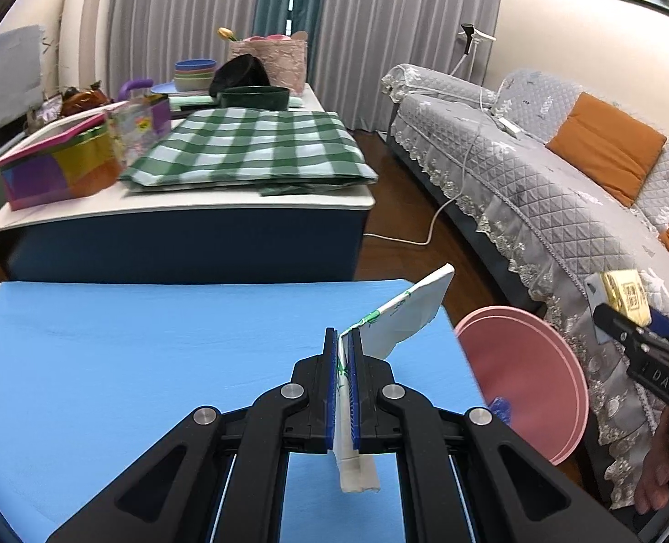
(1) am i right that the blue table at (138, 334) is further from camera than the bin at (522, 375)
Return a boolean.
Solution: False
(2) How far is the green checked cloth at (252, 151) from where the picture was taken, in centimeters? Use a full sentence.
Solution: Along the camera's viewing axis, the green checked cloth at (252, 151) is 29.2cm out.
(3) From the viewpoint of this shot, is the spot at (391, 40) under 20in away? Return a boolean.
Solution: False
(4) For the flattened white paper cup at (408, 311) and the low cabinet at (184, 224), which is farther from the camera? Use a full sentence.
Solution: Between the flattened white paper cup at (408, 311) and the low cabinet at (184, 224), the more distant from the lens is the low cabinet.
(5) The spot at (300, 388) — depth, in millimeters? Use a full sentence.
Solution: The estimated depth of the spot at (300, 388) from the camera is 75mm.
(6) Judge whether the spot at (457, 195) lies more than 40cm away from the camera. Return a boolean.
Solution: True
